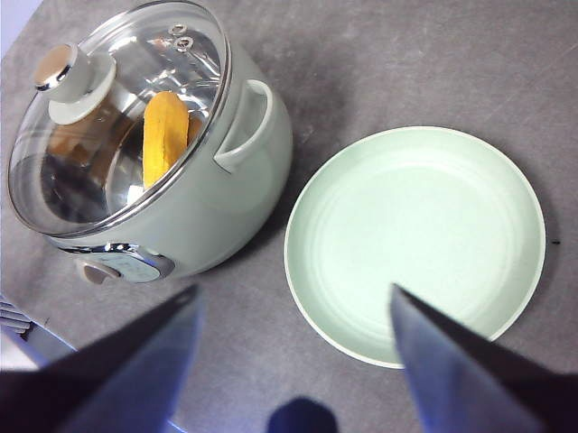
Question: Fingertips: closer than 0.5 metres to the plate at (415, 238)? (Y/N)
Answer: Y

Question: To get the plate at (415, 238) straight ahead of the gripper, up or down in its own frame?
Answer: down

